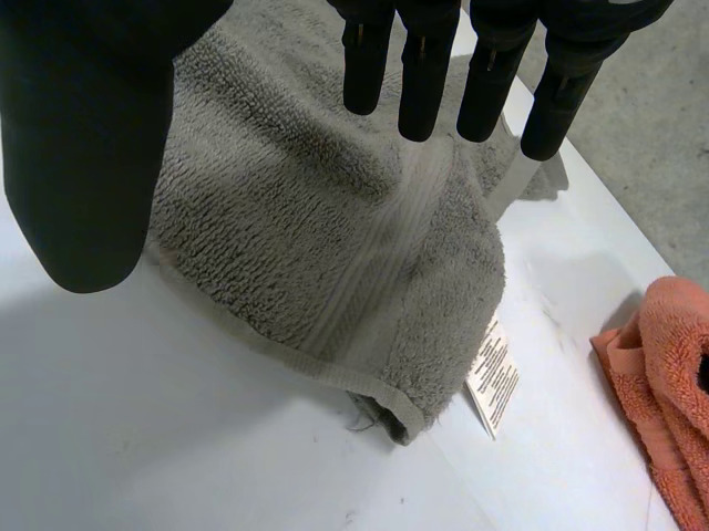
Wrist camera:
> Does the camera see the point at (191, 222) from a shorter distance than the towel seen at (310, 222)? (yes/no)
Yes
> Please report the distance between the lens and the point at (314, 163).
19.4 centimeters
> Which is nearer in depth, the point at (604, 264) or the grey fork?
No grey fork visible
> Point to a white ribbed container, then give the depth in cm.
Not found
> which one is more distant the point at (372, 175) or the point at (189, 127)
The point at (372, 175)
